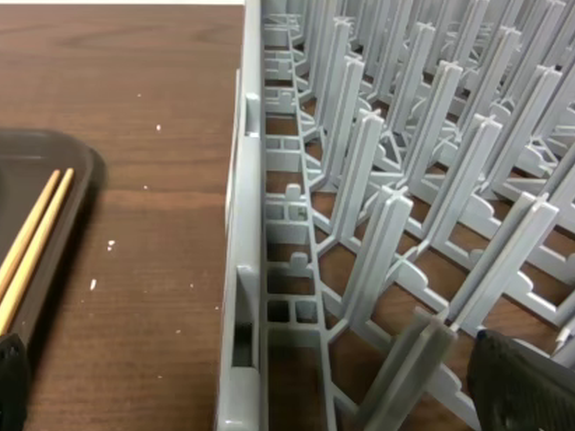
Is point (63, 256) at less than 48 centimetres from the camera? yes
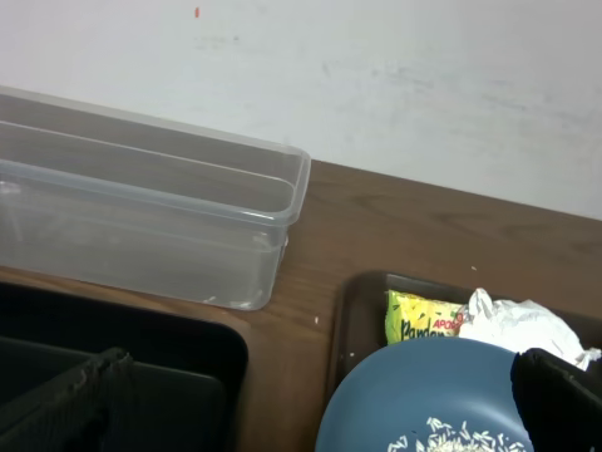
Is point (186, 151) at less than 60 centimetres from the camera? yes
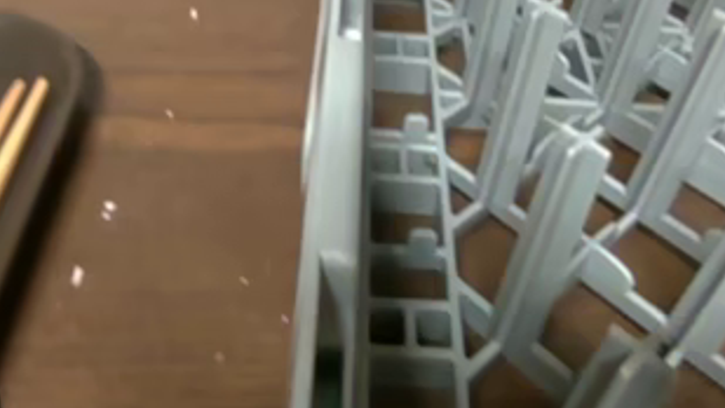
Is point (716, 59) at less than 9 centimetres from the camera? no
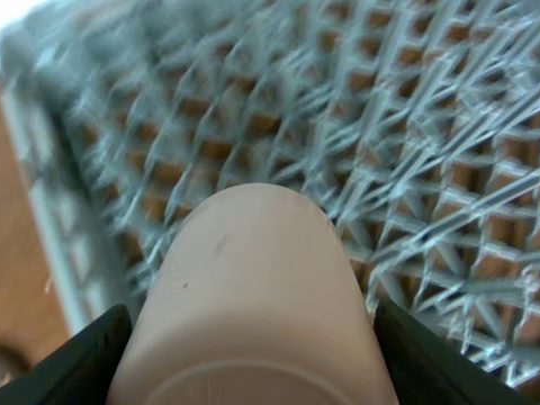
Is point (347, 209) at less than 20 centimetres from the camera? no
